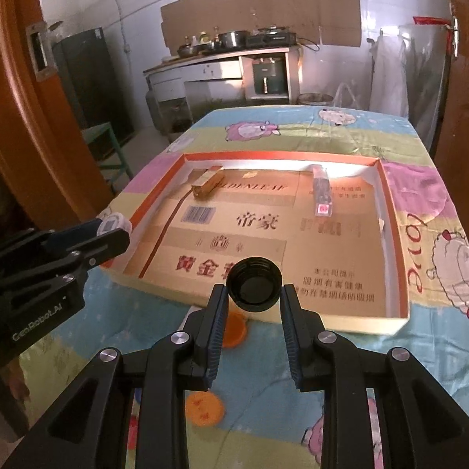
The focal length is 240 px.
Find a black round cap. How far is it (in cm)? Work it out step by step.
Position in the image: (254, 284)
Edge pixels: (226, 282), (281, 286)
Apparent span = sqrt((281 - 226)^2 + (286 - 282)^2) = 55 px
True span: about 2.9 cm
Depth = focal length * true span / apparent span = 240 * 2.9 / 55 = 12.7 cm
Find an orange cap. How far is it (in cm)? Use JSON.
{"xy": [235, 329], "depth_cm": 18.6}
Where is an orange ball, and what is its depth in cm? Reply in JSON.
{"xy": [203, 409], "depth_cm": 13.9}
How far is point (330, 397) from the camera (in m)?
0.053
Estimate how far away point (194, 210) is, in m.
0.302
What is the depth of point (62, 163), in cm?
26.6
